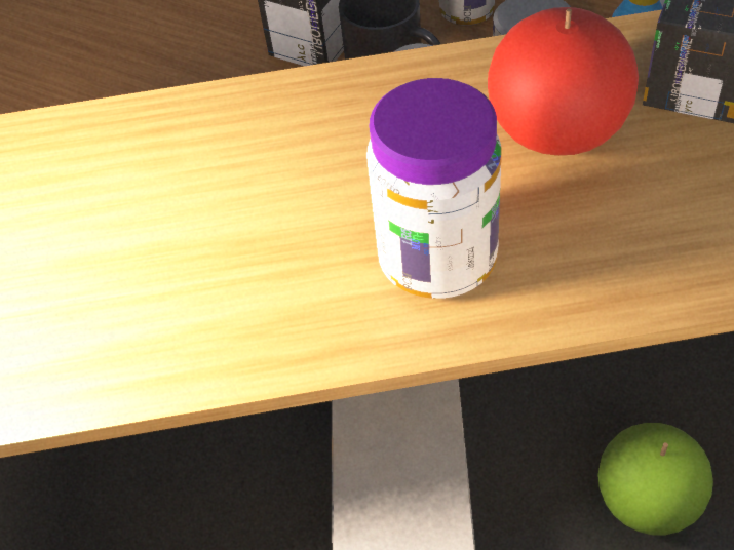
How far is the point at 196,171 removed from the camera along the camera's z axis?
0.55 m

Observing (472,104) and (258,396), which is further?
(258,396)

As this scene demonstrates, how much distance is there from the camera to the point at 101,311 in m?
0.50

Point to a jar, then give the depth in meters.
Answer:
(435,186), 0.421 meters

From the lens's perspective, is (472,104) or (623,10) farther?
(623,10)

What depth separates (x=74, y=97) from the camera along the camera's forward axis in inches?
41.38

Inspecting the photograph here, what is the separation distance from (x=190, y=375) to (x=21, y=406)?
80mm

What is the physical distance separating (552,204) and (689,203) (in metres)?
0.07

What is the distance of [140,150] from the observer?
0.57 m

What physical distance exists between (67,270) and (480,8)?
2.189 ft

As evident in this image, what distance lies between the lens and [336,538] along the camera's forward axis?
51.2 centimetres

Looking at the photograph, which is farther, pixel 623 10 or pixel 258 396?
pixel 623 10

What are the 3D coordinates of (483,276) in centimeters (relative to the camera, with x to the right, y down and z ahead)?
(5.6, 0.1, 47.7)

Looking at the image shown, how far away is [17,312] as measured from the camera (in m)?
0.50

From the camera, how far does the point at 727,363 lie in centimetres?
60.8

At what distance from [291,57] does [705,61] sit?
1.994 ft

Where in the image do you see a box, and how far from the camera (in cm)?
[717,40], 50.4 cm

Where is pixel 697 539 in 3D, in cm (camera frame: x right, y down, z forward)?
(18.2, 14.6, 54.1)

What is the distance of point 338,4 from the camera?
1016 mm
